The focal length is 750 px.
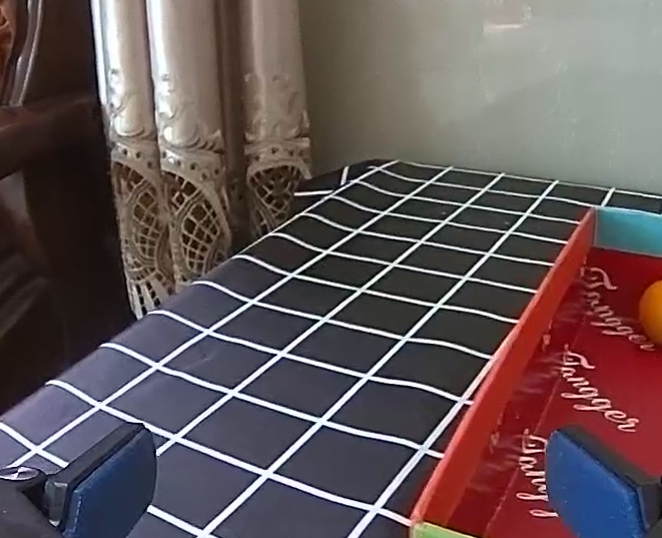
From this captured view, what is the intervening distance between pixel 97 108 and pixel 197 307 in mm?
361

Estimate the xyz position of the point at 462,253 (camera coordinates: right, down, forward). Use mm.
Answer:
(81, -9, 458)

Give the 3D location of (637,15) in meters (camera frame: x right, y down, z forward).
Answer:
(0.243, -0.201, 0.536)

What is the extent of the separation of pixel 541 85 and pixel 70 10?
0.449m

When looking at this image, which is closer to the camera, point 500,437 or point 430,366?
point 500,437

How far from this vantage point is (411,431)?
29.7 cm

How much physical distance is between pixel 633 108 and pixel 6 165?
0.534 meters

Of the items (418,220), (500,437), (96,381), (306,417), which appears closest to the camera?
(500,437)

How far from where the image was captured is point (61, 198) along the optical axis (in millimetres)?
692

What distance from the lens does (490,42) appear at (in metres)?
0.608

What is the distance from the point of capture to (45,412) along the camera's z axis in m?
0.316

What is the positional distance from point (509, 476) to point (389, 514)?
0.150 feet

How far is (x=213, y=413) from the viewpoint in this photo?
31.5 cm

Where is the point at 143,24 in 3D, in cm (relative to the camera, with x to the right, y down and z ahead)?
(-15.5, -20.1, 58.2)

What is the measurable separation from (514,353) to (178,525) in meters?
0.131

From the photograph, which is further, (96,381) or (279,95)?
(279,95)

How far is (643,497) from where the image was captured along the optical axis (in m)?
0.101

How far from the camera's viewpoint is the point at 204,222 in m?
0.624

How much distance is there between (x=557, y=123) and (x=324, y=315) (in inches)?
12.55

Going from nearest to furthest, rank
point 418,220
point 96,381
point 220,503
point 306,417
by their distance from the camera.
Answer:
point 220,503 → point 306,417 → point 96,381 → point 418,220

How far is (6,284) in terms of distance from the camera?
69.3cm

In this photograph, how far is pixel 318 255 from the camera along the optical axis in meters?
0.469

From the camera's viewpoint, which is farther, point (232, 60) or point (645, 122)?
point (232, 60)
